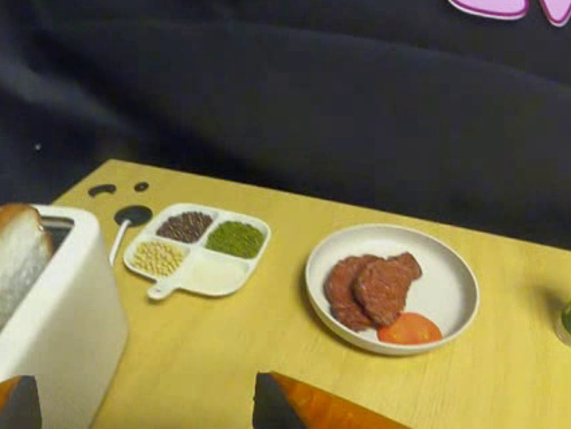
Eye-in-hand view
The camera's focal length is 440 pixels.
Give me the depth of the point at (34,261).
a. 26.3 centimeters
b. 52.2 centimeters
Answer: a. 26.3 centimeters
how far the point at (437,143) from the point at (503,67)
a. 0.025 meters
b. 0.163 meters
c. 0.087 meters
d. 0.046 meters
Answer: b. 0.163 meters
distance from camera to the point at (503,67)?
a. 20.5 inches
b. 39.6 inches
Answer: a. 20.5 inches
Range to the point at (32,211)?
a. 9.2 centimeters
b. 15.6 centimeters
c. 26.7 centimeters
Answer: c. 26.7 centimeters
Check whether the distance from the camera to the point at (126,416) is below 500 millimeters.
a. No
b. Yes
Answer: b. Yes
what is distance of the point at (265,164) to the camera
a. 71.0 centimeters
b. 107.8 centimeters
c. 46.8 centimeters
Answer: a. 71.0 centimeters
